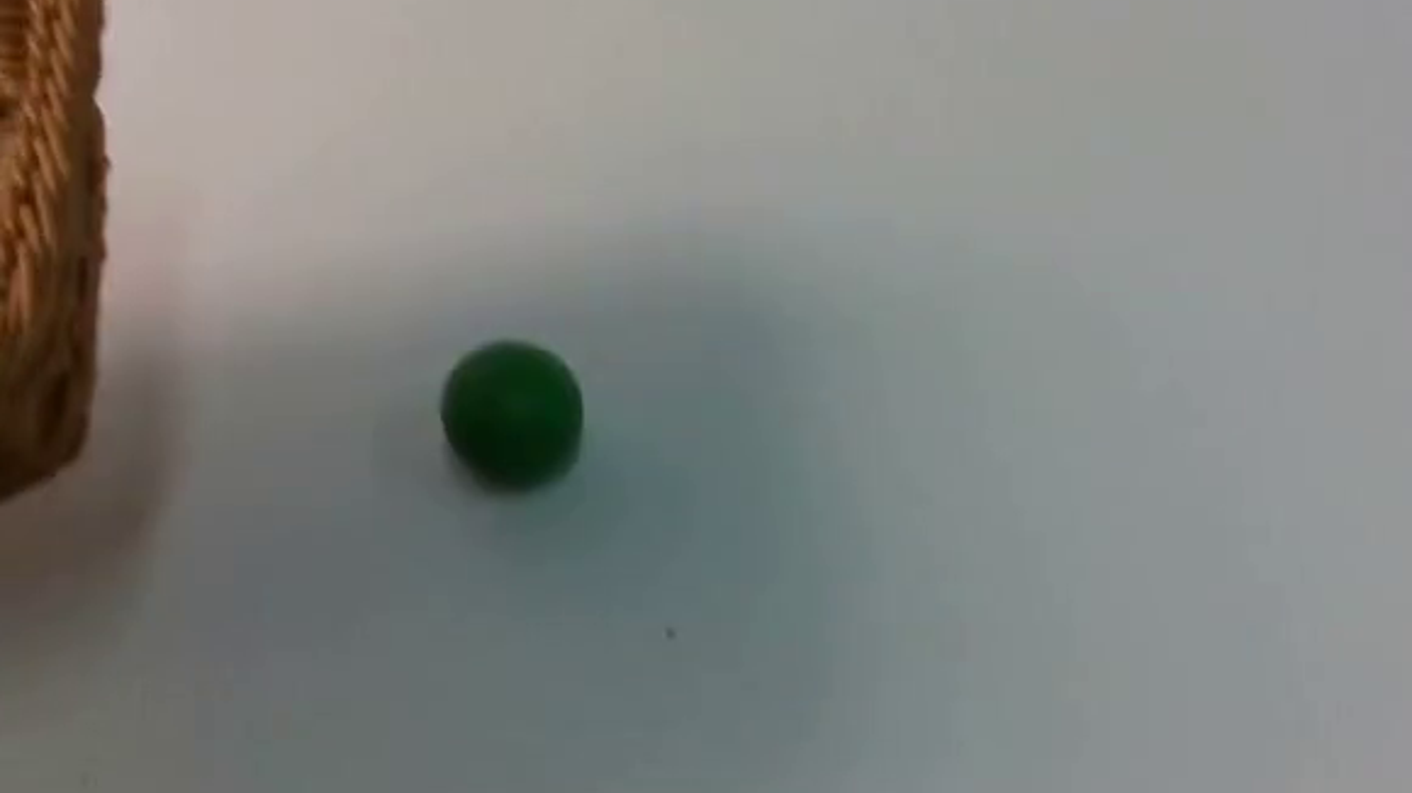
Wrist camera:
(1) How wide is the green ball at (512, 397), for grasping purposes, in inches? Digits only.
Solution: 1.7
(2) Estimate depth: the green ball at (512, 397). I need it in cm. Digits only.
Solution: 44.1
